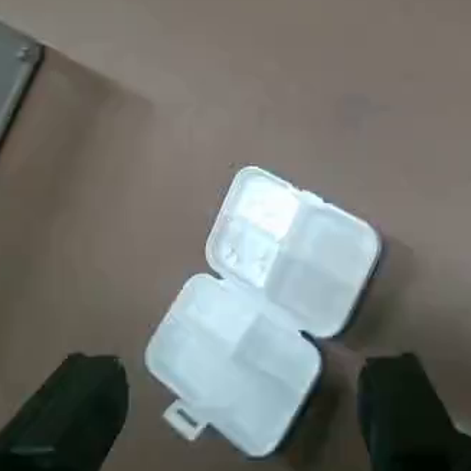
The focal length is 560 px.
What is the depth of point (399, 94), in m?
0.355
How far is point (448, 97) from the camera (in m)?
0.341
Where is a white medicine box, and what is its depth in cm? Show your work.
Pixel: (293, 258)
Edge pixels: (193, 438), (318, 197)
Size in the image = √((318 - 193)² + (438 - 197)²) = 271 px
Real size ≈ 16.2 cm
Distance from the camera = focal length · real size / size in the image = 560 · 16.2 / 271 = 33.5 cm
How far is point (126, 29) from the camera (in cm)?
47.0
